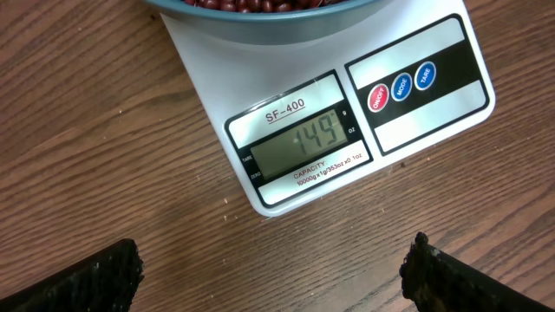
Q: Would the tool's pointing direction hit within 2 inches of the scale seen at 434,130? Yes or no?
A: No.
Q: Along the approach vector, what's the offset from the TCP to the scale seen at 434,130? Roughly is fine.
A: About 0.08 meters.
